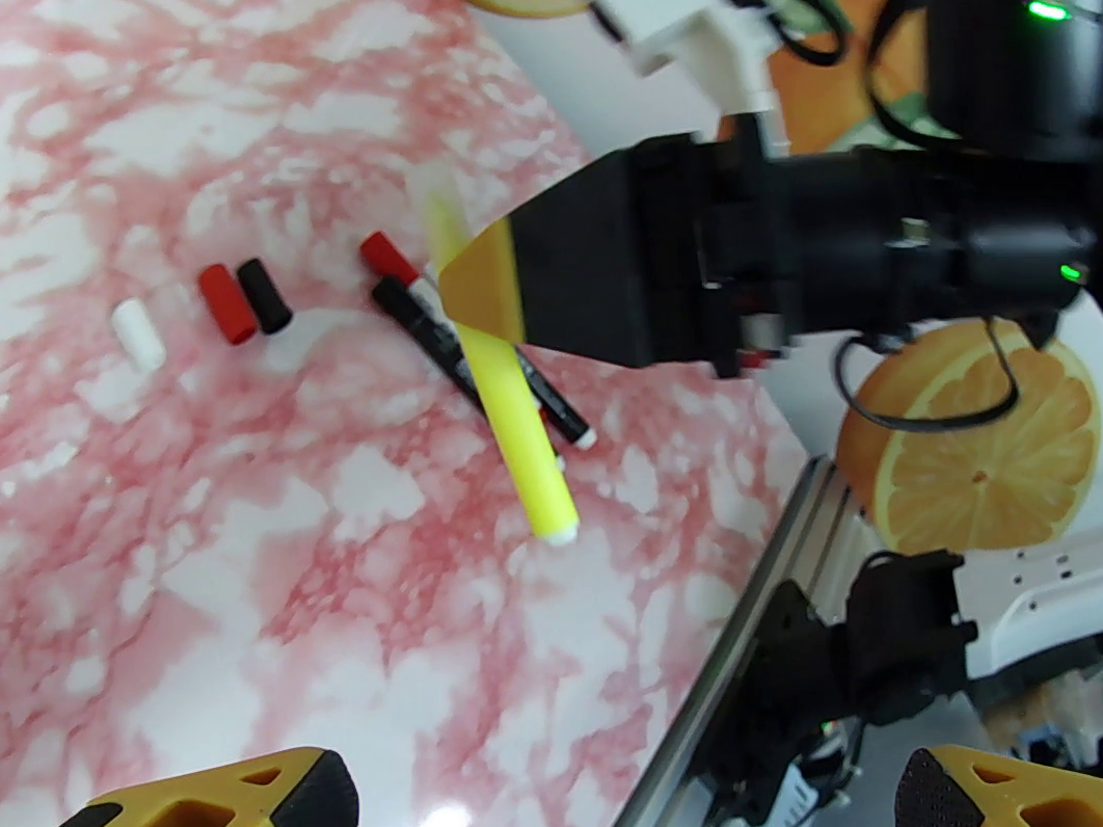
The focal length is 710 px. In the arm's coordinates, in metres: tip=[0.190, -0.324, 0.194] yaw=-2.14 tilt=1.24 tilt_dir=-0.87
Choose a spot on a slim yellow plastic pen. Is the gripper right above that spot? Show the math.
Slim yellow plastic pen: at (515, 412)
Spot straight below the gripper: (248, 815)
Gap right in the picture ≈ 0.029 m
Gap up in the picture ≈ 0.125 m
Picture right, in the arm's axes = (cos(yaw), sin(yaw)) = (cos(-2.14), sin(-2.14)) = (-0.539, -0.842)
Picture up, in the arm's axes = (-sin(yaw), cos(yaw)) = (0.842, -0.539)
Move = gap right × picture right + gap up × picture up = 0.029 × (-0.539, -0.842) + 0.125 × (0.842, -0.539) = (0.090, -0.092) m
Target = tip + move = (0.190, -0.324) + (0.090, -0.092) = (0.280, -0.416) m
Distance to move = √(0.090² + (-0.092)²) = 0.129 m
Lined up (within 0.02 m)? 0.129 ≥ 0.02, so no
